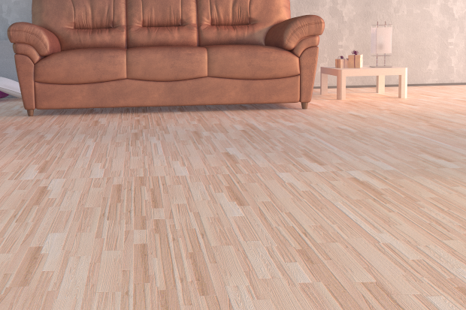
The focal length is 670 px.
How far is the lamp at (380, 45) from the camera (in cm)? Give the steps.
Edges: (386, 24), (384, 66)
True size ≈ 33.6 cm
Size in pixels = √((386 - 384)² + (66 - 24)²) = 42 px
Depth = focal length · true size / size in pixels = 670 · 33.6 / 42 = 536.0 cm
